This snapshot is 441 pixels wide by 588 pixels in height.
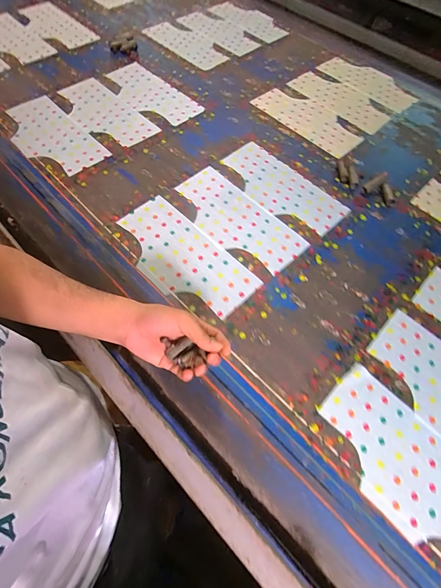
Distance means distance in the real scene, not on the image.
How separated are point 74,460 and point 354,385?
41.7cm

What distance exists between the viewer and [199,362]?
39.3 centimetres

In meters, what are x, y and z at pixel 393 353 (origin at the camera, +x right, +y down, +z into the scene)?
(0.304, 0.105, 0.515)

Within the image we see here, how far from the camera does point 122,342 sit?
418 mm

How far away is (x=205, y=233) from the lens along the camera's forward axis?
62.8 cm

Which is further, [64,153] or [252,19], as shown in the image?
[252,19]

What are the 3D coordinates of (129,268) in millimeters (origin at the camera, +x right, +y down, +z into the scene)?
(-177, -50, 581)

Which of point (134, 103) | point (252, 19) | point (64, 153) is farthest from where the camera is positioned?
point (252, 19)

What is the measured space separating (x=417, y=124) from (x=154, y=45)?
0.835m

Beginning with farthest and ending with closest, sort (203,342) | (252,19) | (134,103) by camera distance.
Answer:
1. (252,19)
2. (134,103)
3. (203,342)

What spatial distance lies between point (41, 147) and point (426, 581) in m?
1.051

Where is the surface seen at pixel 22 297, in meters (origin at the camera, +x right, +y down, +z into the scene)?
(-0.259, 0.004, 0.397)

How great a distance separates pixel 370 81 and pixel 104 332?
105.3 centimetres

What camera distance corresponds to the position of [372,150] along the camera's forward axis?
0.769 m

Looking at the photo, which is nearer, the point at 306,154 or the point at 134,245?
the point at 134,245

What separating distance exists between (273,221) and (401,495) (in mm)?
521

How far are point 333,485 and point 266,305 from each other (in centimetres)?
29.5

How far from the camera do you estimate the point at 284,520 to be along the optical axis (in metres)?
0.412

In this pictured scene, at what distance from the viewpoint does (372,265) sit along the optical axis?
601mm

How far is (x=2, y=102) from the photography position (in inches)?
31.04

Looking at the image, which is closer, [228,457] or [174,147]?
[228,457]

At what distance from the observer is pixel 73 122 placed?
0.754 m

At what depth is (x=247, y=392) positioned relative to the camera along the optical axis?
0.483 metres
